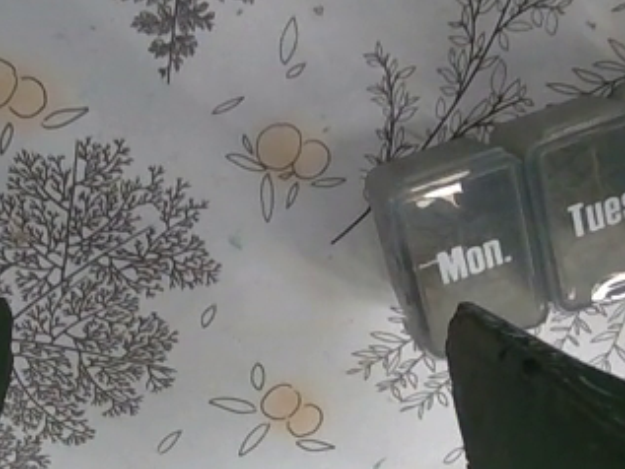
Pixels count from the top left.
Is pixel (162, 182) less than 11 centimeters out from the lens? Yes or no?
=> no
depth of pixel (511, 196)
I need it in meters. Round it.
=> approximately 0.15 meters
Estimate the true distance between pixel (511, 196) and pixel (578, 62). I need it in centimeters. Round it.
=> approximately 4 centimeters
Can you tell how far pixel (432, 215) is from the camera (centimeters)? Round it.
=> approximately 15 centimeters
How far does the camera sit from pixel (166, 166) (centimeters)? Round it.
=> approximately 16 centimeters
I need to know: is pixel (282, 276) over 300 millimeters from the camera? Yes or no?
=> no
